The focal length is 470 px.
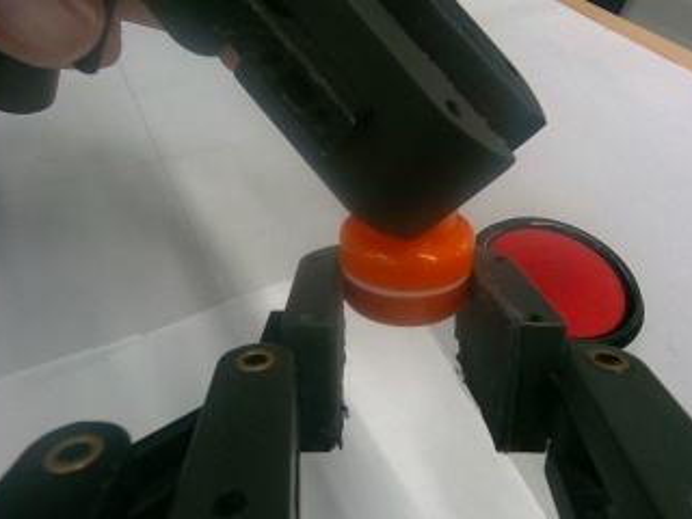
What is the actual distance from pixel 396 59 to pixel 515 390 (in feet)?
0.17

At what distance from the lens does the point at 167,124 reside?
0.826 feet

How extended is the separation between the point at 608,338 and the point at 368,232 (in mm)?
126

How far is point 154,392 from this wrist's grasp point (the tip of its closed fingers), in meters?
0.09

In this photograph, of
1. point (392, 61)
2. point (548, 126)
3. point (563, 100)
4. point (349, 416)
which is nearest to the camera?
point (392, 61)

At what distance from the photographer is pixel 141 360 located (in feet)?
0.52

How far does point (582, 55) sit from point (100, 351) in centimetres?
37.8

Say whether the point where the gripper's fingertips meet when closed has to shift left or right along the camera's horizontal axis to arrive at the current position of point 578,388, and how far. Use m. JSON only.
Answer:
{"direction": "right", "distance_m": 0.020}

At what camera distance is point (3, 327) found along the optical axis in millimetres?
164

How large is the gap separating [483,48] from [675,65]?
37.1 cm

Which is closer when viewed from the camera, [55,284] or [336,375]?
[336,375]

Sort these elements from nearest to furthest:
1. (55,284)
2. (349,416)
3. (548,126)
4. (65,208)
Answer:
(349,416)
(55,284)
(65,208)
(548,126)

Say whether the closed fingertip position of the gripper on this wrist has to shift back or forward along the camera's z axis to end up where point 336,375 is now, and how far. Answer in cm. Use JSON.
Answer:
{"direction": "back", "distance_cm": 3.9}

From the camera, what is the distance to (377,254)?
73mm

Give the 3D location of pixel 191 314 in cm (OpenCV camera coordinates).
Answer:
(-5.6, 2.0, 17.2)

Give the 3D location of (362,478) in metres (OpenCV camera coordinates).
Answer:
(0.005, 0.064, 0.137)

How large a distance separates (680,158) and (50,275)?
32.3cm

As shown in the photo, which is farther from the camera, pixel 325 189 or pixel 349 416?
pixel 325 189

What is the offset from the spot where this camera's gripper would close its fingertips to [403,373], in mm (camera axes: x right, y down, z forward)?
(8, 33, 49)

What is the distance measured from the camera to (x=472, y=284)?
0.283 ft

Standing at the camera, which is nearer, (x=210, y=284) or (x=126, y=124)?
(x=210, y=284)

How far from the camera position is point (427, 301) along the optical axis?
0.254 feet

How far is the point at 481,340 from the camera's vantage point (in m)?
0.08

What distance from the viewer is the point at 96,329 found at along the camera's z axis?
0.17 meters

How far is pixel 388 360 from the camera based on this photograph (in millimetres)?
164

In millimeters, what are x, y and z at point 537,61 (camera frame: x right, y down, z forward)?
(141, -146, 340)

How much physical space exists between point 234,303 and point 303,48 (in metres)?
0.12
